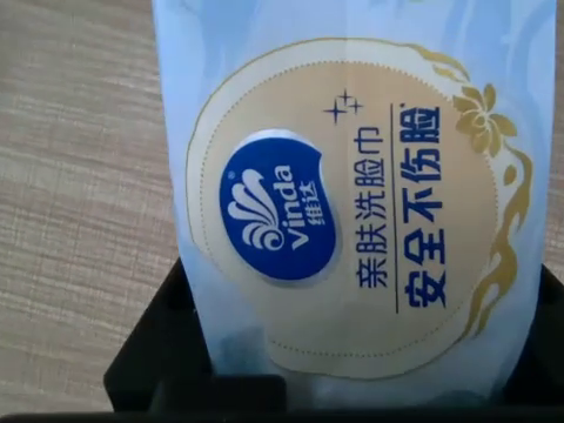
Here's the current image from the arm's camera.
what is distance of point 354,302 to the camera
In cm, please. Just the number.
6.1
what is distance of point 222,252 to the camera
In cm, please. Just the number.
6.5
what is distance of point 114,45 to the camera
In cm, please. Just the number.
17.5
